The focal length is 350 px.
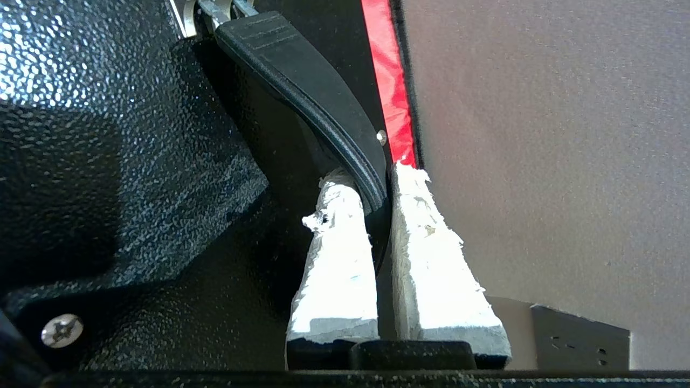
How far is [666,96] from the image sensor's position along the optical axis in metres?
0.241

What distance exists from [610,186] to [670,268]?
0.089 metres

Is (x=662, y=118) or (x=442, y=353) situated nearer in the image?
(x=442, y=353)

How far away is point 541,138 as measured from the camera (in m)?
0.302

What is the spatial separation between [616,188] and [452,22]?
196 mm

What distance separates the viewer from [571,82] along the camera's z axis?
0.883ft

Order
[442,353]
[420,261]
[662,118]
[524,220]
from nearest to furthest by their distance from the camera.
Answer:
[442,353]
[420,261]
[662,118]
[524,220]

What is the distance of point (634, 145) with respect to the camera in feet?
0.873

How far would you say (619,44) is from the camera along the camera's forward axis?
0.242 m

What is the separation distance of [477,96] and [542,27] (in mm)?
71

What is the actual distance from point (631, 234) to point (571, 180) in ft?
0.221

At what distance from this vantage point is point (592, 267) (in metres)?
0.334

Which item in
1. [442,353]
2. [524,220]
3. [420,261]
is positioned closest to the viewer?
[442,353]

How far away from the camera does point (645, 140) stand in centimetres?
26.1

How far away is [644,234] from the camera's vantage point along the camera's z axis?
29.3 cm

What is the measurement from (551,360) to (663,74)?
1.093ft

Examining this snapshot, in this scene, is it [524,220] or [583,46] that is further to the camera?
[524,220]

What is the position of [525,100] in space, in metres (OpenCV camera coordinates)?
(0.151, -0.082, 0.294)

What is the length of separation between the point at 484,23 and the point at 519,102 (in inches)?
2.83

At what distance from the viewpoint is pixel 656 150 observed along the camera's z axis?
0.260 metres

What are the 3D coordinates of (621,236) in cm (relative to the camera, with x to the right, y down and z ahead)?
(24.2, 3.5, 30.5)

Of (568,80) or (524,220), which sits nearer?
(568,80)

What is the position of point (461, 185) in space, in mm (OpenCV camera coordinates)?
(121, -13, 371)
